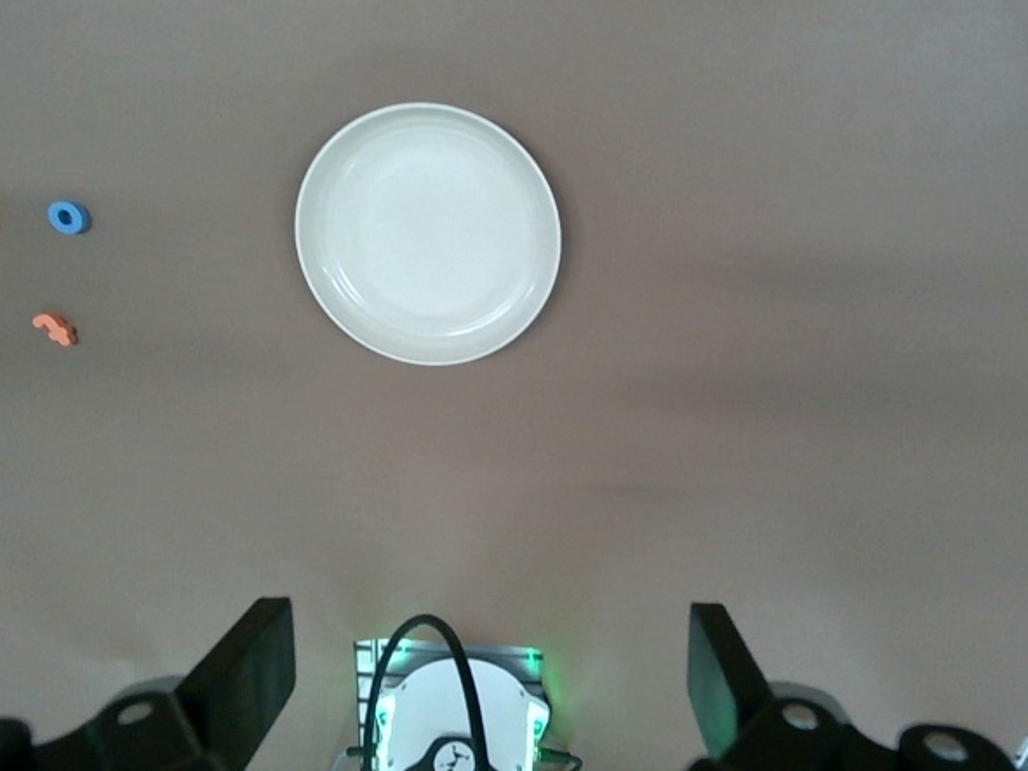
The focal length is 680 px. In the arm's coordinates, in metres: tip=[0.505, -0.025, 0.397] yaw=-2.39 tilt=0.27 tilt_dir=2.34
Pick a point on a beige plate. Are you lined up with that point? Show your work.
Beige plate: pixel (428, 234)
Going straight down, the gripper lands at: (519, 259)
Error right in the image: about -0.071 m
Error up in the image: about 0.020 m
Image right, in the arm's axes = (cos(yaw), sin(yaw)) = (cos(-2.39), sin(-2.39)) = (-0.731, -0.683)
Image up, in the arm's axes = (-sin(yaw), cos(yaw)) = (0.683, -0.731)
Move = error right * image right + error up * image up = -0.071 * (-0.731, -0.683) + 0.020 * (0.683, -0.731) = (0.066, 0.034) m
Target = tip + move = (0.505, -0.025) + (0.066, 0.034) = (0.571, 0.009) m
Distance to move = sqrt(0.066^2 + 0.034^2) = 0.074 m
Lined up (within 0.02 m)? 0.074 >= 0.02, so no
